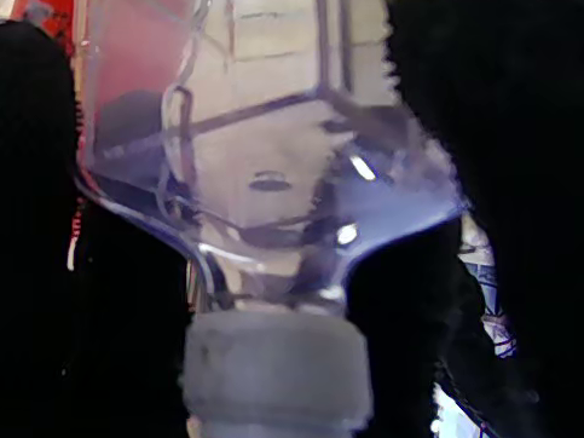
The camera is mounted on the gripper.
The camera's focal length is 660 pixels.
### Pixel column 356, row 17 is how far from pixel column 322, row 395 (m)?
approx. 0.046 meters

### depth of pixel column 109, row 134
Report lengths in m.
approx. 0.090 meters

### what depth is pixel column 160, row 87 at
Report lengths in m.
approx. 0.089 meters

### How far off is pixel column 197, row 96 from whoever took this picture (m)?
approx. 0.088 meters

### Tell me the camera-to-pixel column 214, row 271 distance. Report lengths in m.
approx. 0.089 meters

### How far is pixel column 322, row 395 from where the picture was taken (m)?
approx. 0.084 meters

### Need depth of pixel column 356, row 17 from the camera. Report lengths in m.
approx. 0.085 meters

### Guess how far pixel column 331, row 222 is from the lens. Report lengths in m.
approx. 0.088 meters

